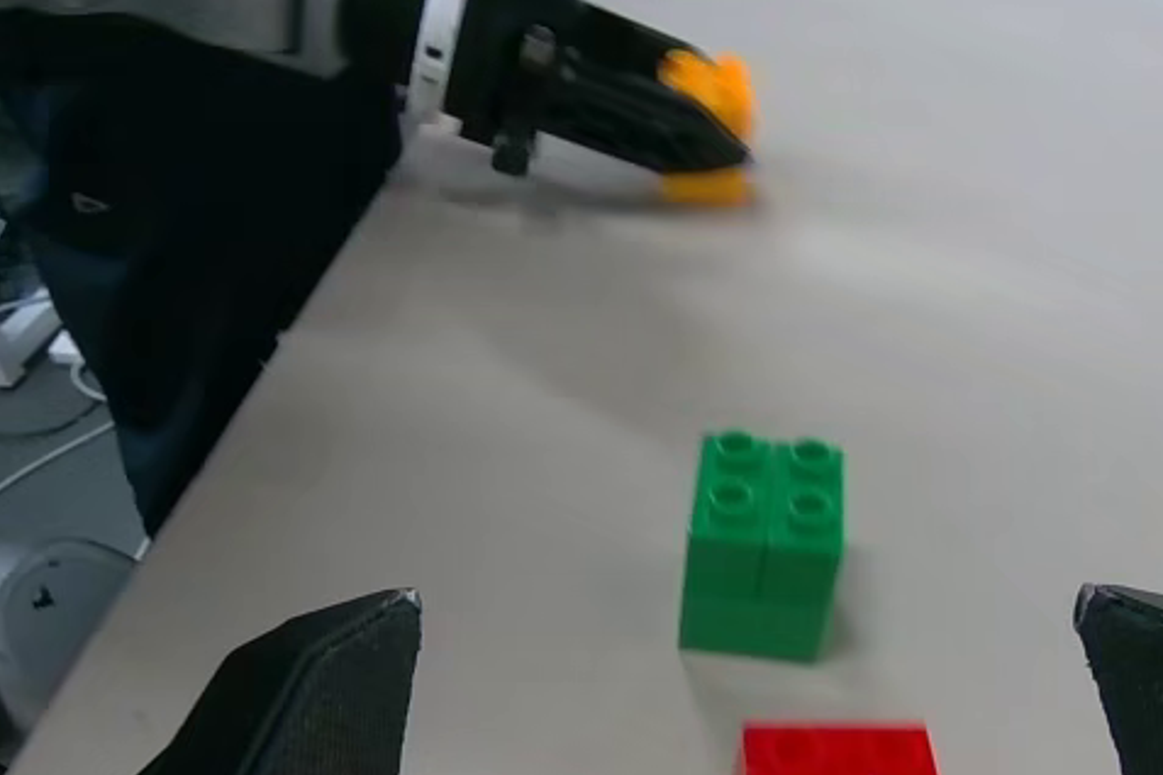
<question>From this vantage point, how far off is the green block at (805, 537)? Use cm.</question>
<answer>About 18.8 centimetres.</answer>
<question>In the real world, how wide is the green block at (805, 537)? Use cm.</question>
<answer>I'd estimate 1.6 centimetres.</answer>
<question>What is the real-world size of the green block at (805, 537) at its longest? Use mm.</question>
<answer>That's around 34 millimetres.</answer>
